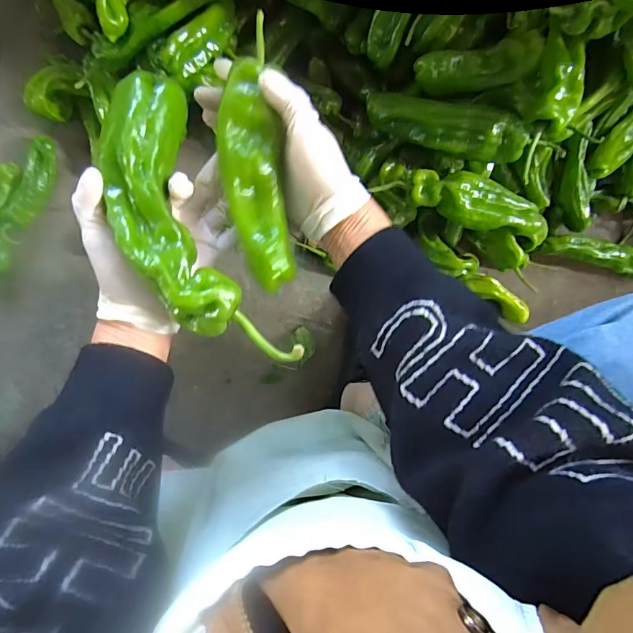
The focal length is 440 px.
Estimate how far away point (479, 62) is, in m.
0.467
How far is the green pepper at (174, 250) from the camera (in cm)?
32.3
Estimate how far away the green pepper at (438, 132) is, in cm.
51.5
